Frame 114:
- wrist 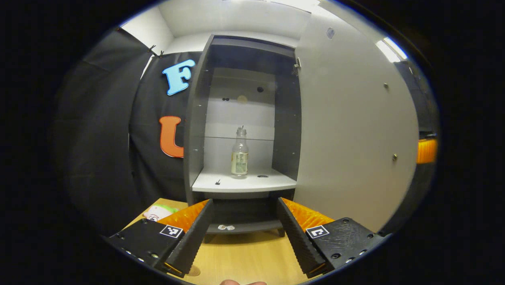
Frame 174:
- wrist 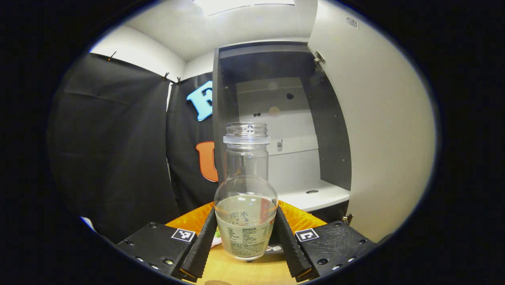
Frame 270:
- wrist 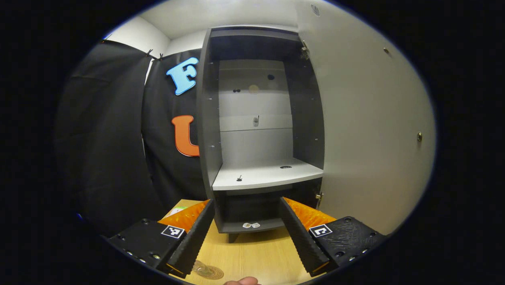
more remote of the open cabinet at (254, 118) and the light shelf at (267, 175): open cabinet
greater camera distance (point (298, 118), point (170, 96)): point (170, 96)
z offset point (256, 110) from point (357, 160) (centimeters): 34.5
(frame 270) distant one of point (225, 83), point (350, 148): point (225, 83)
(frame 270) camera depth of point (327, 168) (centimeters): 32.7
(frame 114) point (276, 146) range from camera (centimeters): 61.5
